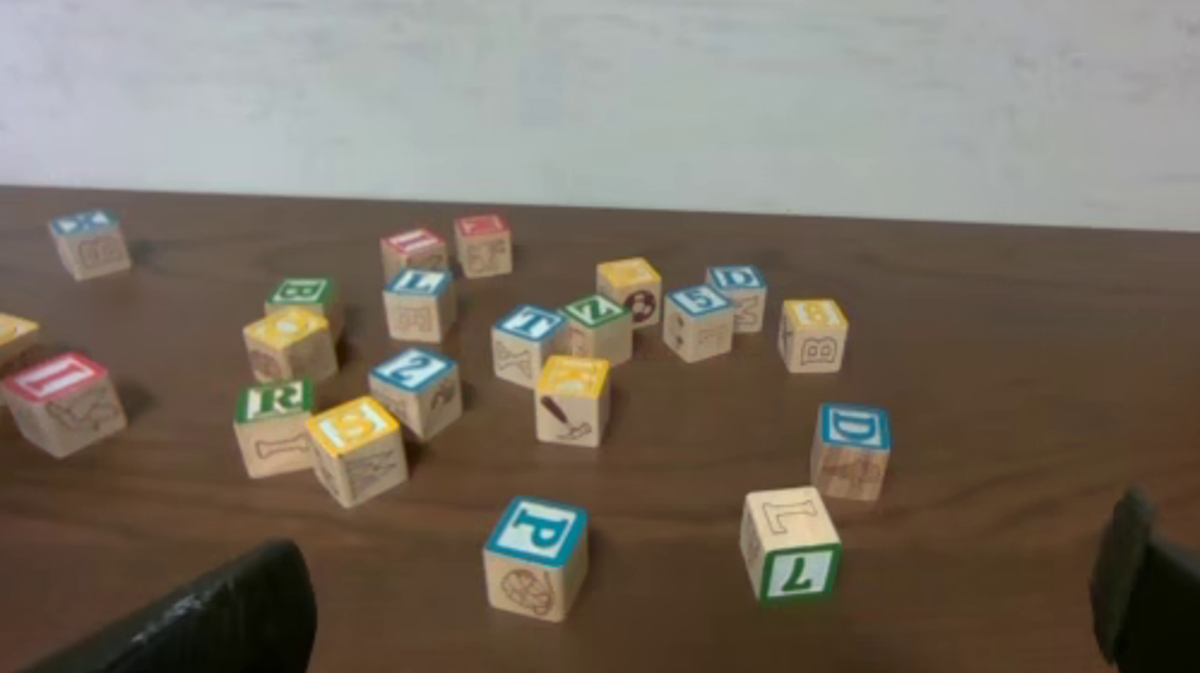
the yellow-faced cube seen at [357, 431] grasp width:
35 mm
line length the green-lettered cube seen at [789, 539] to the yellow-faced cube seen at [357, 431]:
181 mm
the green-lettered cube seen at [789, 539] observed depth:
287 mm
